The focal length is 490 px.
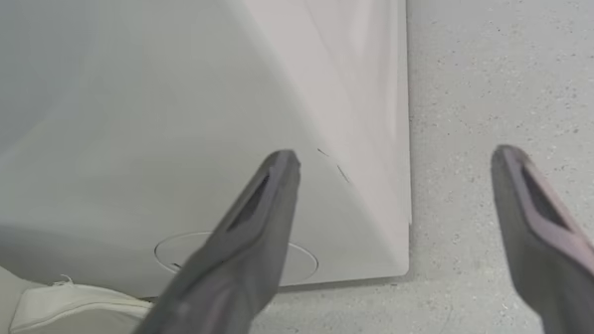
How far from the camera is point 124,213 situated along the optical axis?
0.310 m

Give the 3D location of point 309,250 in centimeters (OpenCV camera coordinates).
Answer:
(0.9, 5.5, 34.2)

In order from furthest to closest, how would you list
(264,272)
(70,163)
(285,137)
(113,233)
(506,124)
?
(506,124), (113,233), (70,163), (285,137), (264,272)

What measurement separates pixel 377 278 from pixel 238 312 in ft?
1.139

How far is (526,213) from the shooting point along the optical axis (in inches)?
3.31

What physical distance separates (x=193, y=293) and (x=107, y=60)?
14.2 cm

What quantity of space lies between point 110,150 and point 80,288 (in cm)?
9.6

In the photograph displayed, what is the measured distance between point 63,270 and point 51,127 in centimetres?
19.4

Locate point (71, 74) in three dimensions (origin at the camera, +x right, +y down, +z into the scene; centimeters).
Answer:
(-8.7, -3.7, 20.6)

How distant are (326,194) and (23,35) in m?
0.155

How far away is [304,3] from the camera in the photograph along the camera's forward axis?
0.742ft

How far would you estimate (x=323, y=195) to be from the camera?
0.275 m

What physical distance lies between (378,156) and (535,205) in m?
0.237

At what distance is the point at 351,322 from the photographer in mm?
407

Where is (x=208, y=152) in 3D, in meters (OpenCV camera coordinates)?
(-0.041, -0.008, 0.247)

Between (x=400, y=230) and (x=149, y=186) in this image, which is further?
(x=400, y=230)

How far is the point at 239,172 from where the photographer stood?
262mm

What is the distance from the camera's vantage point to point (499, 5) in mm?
518

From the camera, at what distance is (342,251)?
0.344 meters

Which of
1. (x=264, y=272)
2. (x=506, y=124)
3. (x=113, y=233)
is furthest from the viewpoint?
(x=506, y=124)

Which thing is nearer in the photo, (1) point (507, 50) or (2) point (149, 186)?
(2) point (149, 186)

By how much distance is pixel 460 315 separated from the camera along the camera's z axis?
0.376 meters
